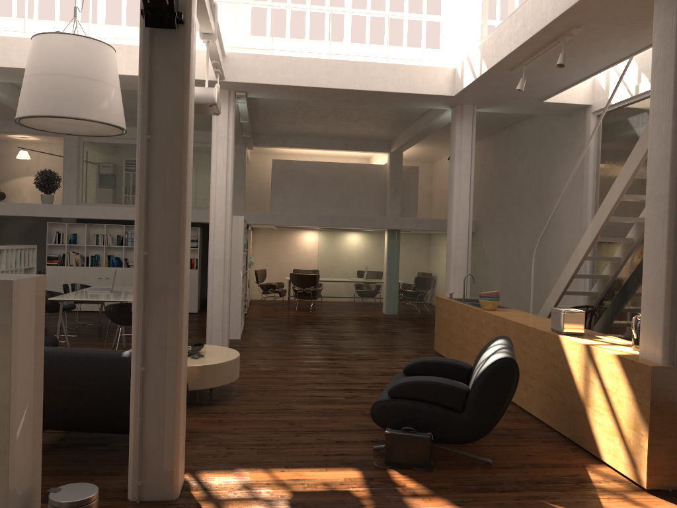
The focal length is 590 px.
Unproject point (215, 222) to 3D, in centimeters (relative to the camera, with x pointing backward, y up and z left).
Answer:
(-1106, 59, 231)

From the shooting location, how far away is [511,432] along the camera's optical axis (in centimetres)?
699

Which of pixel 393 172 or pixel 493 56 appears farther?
pixel 393 172

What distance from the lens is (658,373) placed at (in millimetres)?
5365

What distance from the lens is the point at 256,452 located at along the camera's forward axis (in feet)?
20.0

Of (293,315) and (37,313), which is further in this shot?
(293,315)

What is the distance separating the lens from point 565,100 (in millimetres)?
11139

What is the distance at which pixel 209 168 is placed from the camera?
57.4ft

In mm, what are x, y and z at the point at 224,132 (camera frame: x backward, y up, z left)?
(-11040, 2284, 2148)

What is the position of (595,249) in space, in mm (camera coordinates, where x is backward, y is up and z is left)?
(-11170, 82, -4893)

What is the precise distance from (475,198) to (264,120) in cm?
668

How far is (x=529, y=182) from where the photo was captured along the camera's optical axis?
14.0 meters

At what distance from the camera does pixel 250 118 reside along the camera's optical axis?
15.1m

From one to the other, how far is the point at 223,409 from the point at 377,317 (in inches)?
400

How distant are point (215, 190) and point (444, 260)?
8763 millimetres

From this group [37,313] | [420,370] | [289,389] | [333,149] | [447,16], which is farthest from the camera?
[333,149]

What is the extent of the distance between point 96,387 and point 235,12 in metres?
8.45

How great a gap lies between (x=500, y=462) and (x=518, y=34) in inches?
222

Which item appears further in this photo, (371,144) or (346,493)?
(371,144)

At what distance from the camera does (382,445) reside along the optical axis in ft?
20.4

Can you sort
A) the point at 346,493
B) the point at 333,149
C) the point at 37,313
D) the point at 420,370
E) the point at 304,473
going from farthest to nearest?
the point at 333,149 → the point at 420,370 → the point at 304,473 → the point at 346,493 → the point at 37,313

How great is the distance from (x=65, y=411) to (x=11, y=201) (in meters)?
17.5

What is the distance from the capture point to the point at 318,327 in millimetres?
14990
